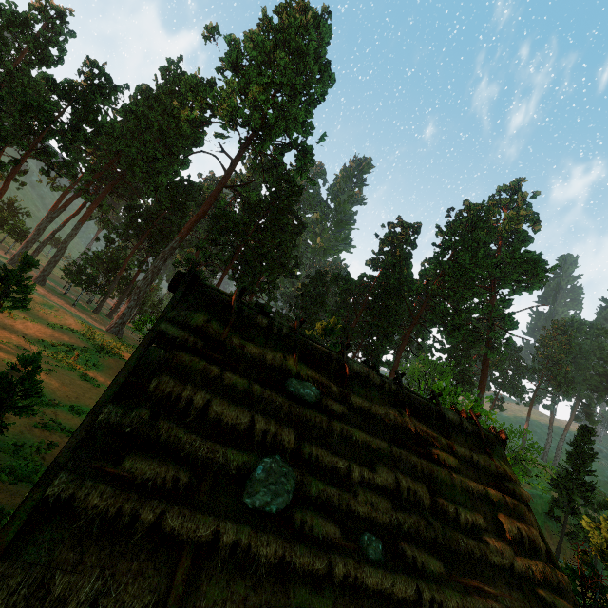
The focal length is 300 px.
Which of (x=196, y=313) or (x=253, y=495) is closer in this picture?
(x=253, y=495)

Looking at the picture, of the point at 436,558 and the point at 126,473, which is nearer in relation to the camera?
the point at 126,473

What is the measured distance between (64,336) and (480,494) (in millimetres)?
33019

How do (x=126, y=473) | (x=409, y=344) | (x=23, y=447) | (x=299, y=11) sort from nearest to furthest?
(x=126, y=473) < (x=23, y=447) < (x=299, y=11) < (x=409, y=344)

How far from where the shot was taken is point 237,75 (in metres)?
40.5

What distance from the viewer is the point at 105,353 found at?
2789 centimetres

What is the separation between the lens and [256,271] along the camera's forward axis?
127 feet

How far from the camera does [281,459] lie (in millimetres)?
5855

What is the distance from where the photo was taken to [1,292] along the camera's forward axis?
22.0 m

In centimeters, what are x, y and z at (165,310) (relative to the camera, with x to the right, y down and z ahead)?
(-318, 14, 698)

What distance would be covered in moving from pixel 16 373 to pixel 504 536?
24156 mm

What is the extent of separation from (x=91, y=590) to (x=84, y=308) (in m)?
45.4

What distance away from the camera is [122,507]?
4109mm

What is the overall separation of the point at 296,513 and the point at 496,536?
6.21 metres

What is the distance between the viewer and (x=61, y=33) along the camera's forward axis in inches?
1463

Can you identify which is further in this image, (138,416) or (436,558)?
(436,558)

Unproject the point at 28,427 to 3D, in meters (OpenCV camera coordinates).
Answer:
(-12.08, 5.44, 13.35)

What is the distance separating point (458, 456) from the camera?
931cm

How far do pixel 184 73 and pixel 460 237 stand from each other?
50.4 metres

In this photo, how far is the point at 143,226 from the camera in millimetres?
44219

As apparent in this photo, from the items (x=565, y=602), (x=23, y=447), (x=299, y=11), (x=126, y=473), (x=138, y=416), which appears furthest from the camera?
(x=299, y=11)

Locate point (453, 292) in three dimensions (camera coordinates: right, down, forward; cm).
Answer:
(2255, -179, 4581)

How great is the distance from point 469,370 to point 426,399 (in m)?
53.0
